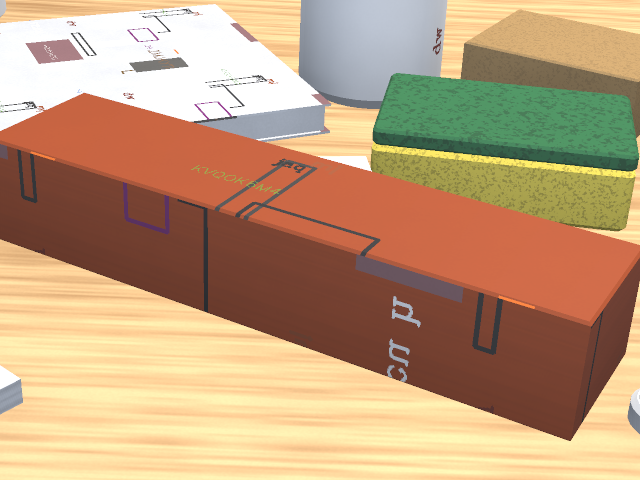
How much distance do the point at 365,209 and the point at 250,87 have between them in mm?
162

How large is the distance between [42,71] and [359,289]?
22.8cm

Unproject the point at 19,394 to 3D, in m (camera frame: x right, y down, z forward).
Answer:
(-0.079, 0.041, 0.308)

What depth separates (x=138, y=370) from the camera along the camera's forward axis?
12.81 inches

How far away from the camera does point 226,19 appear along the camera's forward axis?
0.561m

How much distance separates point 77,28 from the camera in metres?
0.540

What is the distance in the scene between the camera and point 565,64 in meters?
0.474

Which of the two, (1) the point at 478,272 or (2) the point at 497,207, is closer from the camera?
(1) the point at 478,272

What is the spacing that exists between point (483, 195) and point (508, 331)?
0.387 feet

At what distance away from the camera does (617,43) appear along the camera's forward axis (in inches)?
19.65

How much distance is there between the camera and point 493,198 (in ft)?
1.350

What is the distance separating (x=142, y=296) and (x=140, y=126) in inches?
2.33

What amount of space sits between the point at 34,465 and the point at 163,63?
25.3cm

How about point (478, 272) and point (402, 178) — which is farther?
point (402, 178)

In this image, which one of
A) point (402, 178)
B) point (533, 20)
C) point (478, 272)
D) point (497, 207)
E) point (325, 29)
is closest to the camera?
point (478, 272)

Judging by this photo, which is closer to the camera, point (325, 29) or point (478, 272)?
point (478, 272)

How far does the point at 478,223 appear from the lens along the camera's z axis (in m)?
0.332

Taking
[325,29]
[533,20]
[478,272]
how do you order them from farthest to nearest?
[533,20] → [325,29] → [478,272]

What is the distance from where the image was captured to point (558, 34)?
1.662 ft

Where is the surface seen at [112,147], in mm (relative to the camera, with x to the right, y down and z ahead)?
(-65, -29, 367)

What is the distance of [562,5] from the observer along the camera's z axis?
648 millimetres

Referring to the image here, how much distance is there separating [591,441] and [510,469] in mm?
26

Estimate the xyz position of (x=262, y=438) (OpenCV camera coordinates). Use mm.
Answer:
(-15, 51, 301)
